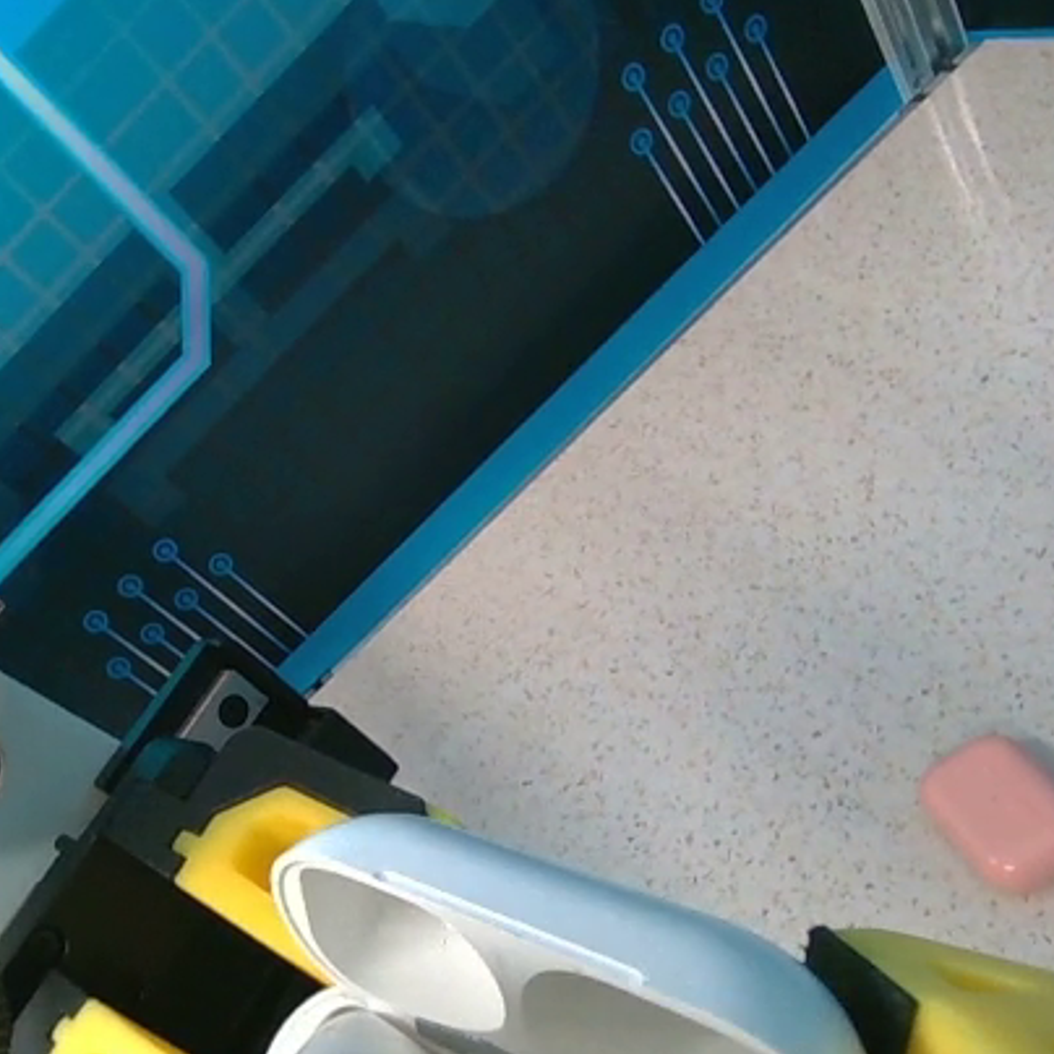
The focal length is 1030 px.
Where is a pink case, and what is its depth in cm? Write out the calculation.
Pixel: (1013, 823)
Edges: (965, 858), (1048, 775)
Apparent size = √((1048 − 965)² + (858 − 775)²) = 117 px
Real size ≈ 4.3 cm
Distance from the camera = focal length × real size ÷ apparent size = 1030 × 4.3 ÷ 117 = 37.9 cm
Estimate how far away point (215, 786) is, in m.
0.151
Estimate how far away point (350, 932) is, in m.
0.103
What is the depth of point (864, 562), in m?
0.508
